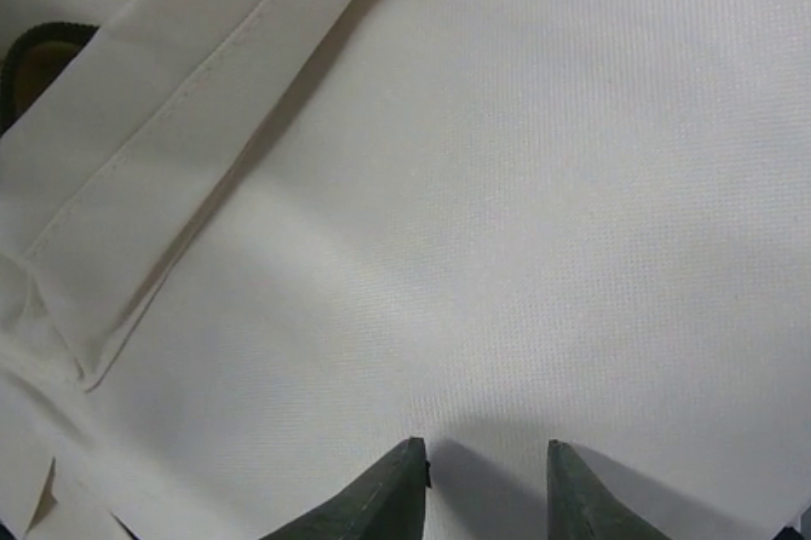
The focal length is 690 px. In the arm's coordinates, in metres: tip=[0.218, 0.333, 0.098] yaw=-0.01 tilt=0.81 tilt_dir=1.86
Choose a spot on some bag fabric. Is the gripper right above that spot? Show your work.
Bag fabric: at (662, 216)
Spot straight below the gripper: (504, 444)
Gap right in the image ≈ 0.035 m
Gap up in the image ≈ 0.052 m
Image right, in the arm's axes = (cos(yaw), sin(yaw)) = (cos(-0.01), sin(-0.01)) = (1.000, -0.010)
Image up, in the arm's axes = (-sin(yaw), cos(yaw)) = (0.010, 1.000)
Move = gap right × image right + gap up × image up = 0.035 × (1.000, -0.010) + 0.052 × (0.010, 1.000) = (0.036, 0.052) m
New position = tip + move = (0.218, 0.333) + (0.036, 0.052) = (0.254, 0.385) m
Distance to move = √(0.036² + 0.052²) = 0.063 m
Lined up (within 0.02 m)? 0.063 ≥ 0.02, so no
